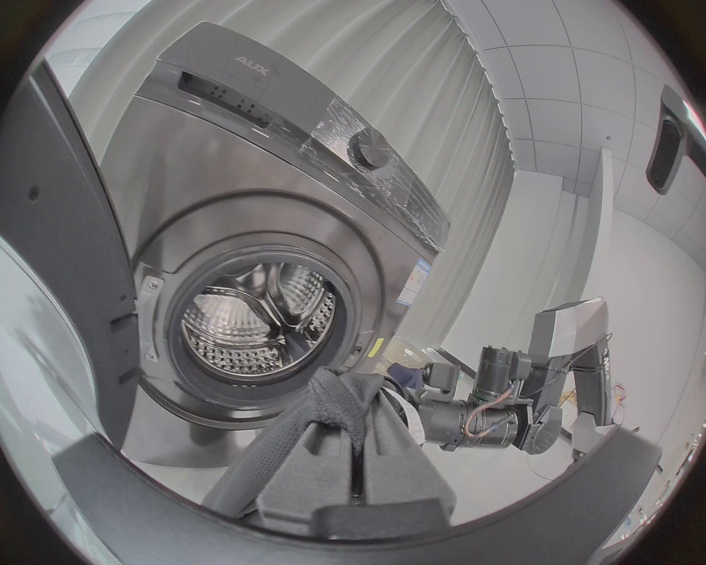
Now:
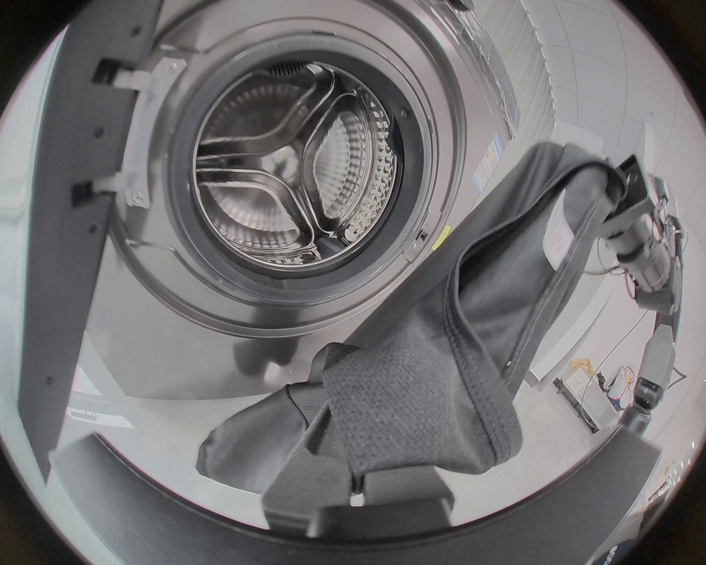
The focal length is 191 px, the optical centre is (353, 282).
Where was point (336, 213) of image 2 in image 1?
[300, 311]
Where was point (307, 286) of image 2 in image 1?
[268, 394]
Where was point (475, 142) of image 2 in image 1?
[396, 276]
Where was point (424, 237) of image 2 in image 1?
[360, 350]
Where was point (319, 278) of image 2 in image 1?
[278, 385]
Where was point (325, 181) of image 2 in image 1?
[288, 287]
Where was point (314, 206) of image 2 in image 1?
[280, 308]
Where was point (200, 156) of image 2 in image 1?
hidden
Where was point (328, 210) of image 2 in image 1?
[293, 309]
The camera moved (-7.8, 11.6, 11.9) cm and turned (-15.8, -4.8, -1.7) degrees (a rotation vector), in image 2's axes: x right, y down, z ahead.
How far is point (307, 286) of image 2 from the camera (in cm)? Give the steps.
Match in image 1: (268, 394)
Lens distortion: too large to triangulate
Estimated depth ≈ 28.0 cm
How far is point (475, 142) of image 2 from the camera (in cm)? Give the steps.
Match in image 1: (396, 276)
Lens distortion: too large to triangulate
Estimated depth ≈ 23.1 cm
